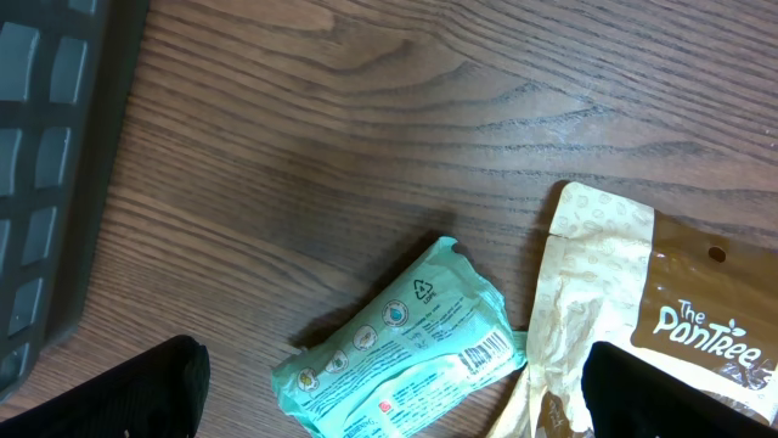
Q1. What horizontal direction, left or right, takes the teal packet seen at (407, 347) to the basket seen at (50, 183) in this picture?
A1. left

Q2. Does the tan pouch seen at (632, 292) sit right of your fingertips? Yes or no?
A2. yes

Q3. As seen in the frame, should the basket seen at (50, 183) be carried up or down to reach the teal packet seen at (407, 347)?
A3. down

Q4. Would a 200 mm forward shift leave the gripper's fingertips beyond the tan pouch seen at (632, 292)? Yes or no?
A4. yes

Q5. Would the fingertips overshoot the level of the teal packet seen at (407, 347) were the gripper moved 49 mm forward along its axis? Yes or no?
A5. no

